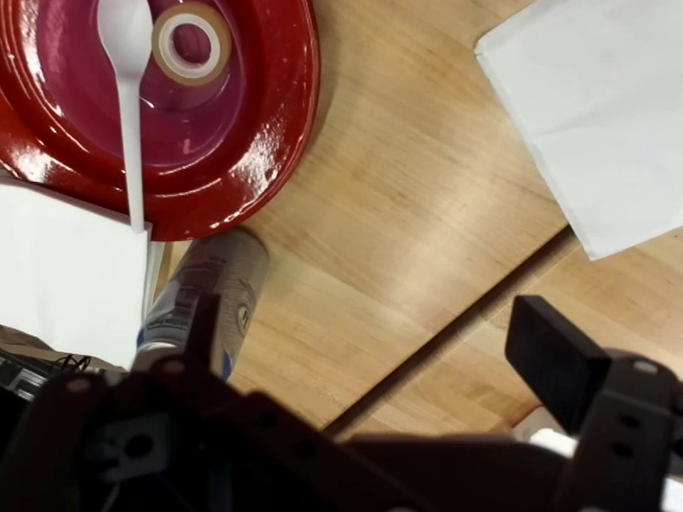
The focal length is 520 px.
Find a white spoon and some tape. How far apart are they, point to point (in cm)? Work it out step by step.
White spoon: pixel (130, 106), depth ≈ 30.9 cm
Tape: pixel (218, 45), depth ≈ 30.0 cm
Difference across the image ≈ 6.2 cm
Depth difference = 30.9 - 30.0 = 0.9 cm
Straight-line distance = sqrt(difference across the image^2 + depth difference^2) = sqrt(6.2^2 + 0.9^2) = 6.3 cm
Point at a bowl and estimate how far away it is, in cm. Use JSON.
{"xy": [68, 86], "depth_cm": 35.2}
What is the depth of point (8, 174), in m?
0.387
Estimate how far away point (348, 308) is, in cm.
41.8
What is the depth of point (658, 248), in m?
0.327
